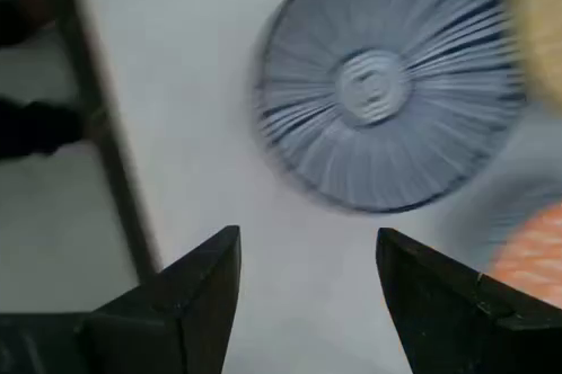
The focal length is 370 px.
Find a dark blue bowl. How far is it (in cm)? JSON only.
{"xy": [385, 88], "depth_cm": 23.3}
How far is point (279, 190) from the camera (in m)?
0.255
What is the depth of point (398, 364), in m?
0.294
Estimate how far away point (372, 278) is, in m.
0.271
